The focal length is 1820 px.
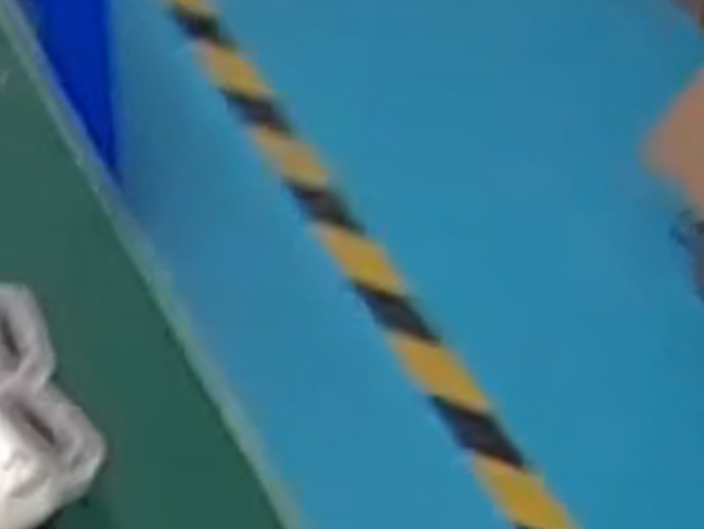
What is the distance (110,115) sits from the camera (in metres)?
1.79

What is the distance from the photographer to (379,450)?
1.93 m

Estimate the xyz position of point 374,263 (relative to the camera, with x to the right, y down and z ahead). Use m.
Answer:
(0.019, -0.001, 1.600)

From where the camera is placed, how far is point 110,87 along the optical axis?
179.7cm

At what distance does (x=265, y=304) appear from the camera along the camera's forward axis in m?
1.91

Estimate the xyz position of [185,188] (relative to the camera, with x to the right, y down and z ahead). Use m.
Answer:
(-0.172, -0.079, 1.865)

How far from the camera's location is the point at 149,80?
1830 mm

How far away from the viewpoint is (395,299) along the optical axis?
1.58m

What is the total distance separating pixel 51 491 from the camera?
0.45 metres

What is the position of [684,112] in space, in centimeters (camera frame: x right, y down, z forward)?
(24.4, -11.2, 135.3)

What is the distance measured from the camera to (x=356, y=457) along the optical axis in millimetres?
1925

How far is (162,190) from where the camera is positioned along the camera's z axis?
1.84 m
